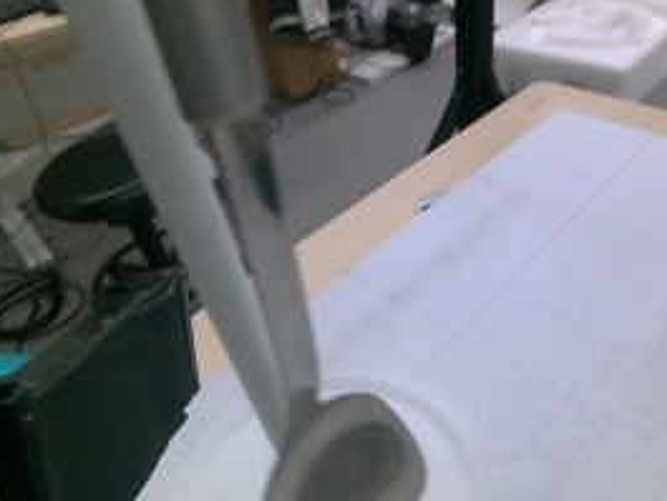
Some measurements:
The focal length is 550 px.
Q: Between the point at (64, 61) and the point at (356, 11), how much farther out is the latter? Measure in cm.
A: 64
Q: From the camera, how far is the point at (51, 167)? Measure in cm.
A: 122
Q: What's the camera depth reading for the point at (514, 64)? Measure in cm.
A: 197
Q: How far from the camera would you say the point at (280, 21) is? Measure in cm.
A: 202
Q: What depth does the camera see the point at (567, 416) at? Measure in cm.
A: 36
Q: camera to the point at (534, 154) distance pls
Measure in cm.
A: 62
